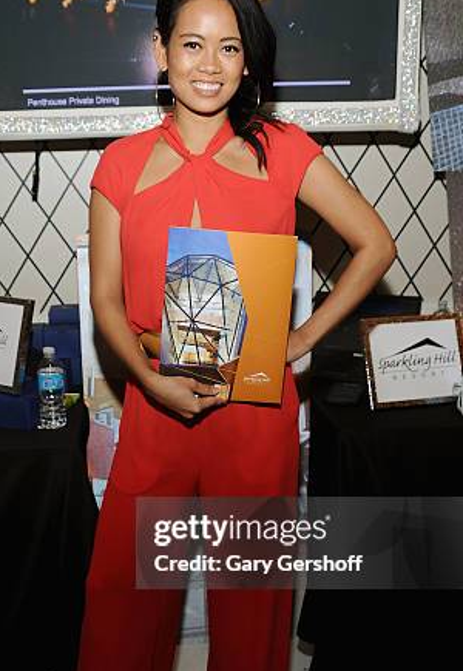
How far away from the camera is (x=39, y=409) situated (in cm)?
194

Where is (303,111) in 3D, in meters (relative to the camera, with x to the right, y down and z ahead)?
(0.19, -0.58, 2.25)

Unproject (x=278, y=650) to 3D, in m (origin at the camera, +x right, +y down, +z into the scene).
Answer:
(0.10, 0.65, 1.71)

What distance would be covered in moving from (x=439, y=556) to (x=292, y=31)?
53.2 inches

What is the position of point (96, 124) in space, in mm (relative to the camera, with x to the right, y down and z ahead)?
(-351, -548, 2219)

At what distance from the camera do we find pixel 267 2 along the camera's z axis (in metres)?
2.17

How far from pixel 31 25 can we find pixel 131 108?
12.5 inches

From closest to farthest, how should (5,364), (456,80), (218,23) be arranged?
(218,23) < (5,364) < (456,80)

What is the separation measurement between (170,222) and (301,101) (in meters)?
0.90

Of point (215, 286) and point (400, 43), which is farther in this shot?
point (400, 43)

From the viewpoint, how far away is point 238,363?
154 cm

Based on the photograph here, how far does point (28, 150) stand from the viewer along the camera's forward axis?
7.63ft

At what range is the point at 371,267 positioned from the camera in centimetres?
161

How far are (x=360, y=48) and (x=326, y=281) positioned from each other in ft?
2.06

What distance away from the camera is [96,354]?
2077 mm

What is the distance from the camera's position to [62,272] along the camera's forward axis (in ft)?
7.92

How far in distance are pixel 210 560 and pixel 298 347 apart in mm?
465

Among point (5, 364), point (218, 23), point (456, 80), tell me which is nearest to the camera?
point (218, 23)

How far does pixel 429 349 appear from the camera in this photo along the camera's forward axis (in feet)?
6.73

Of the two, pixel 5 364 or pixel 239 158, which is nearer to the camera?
pixel 239 158

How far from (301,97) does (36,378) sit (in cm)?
100

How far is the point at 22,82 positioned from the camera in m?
2.18
